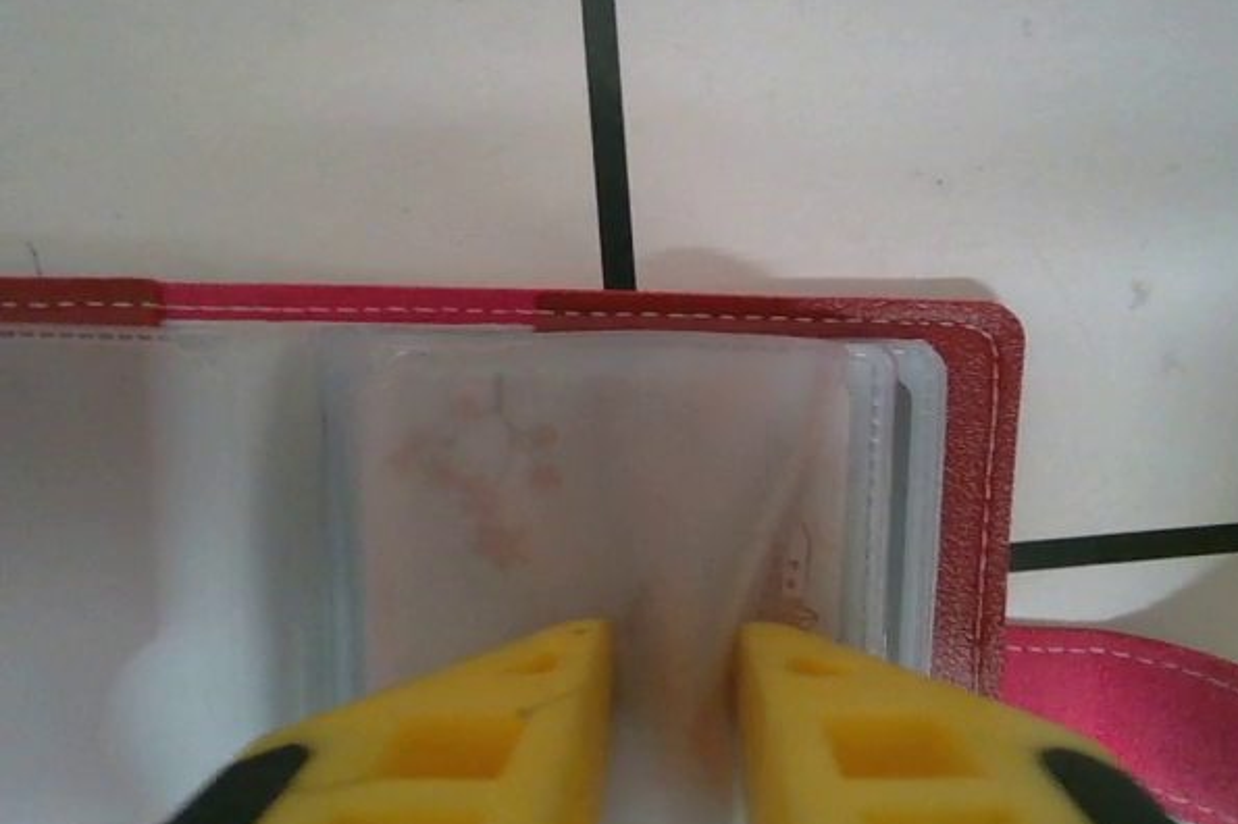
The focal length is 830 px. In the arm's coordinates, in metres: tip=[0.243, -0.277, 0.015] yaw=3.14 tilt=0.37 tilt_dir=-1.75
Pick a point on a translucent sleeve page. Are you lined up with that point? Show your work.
Translucent sleeve page: at (666, 542)
Going straight down, the gripper lands at: (674, 660)
Error right in the image ≈ -0.001 m
Error up in the image ≈ 0.014 m
Image right, in the arm's axes = (cos(yaw), sin(yaw)) = (cos(3.14), sin(3.14)) = (-1.000, 0.002)
Image up, in the arm's axes = (-sin(yaw), cos(yaw)) = (-0.002, -1.000)
Move = error right × image right + error up × image up = -0.001 × (-1.000, 0.002) + 0.014 × (-0.002, -1.000) = (0.001, -0.014) m
Goal = tip + move = (0.243, -0.277) + (0.001, -0.014) = (0.244, -0.291) m
Distance to move = √(0.001² + (-0.014)²) = 0.014 m
Lined up (within 0.02 m)? 0.014 < 0.02, so yes
